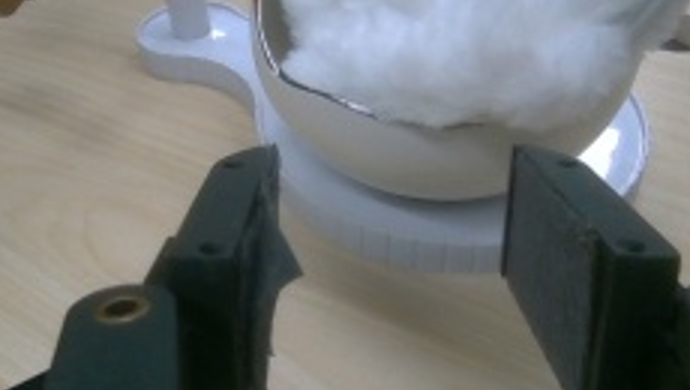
measured depth of the bowl at 421,160: 20 centimeters
the spot at 301,43 or the spot at 193,373 in front: The spot at 193,373
depth of the spot at 655,136: 29 centimeters
the spot at 145,97 z-depth: 32 centimeters
camera proximity the spot at 349,226 vs the spot at 79,169: The spot at 349,226
